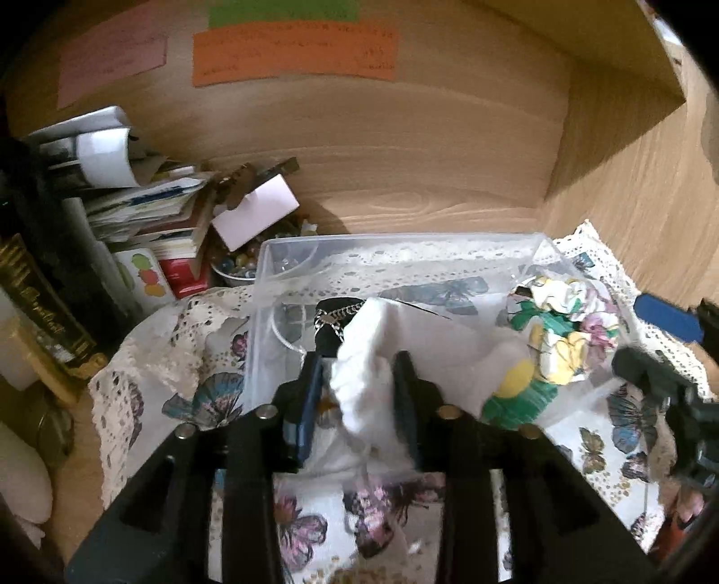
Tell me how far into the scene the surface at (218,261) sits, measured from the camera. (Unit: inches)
Roughly 9 inches.
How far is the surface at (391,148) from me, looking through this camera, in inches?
Roughly 11 inches.
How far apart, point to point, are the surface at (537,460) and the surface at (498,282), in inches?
Roughly 10 inches.
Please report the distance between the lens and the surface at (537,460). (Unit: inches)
Roughly 2 inches.
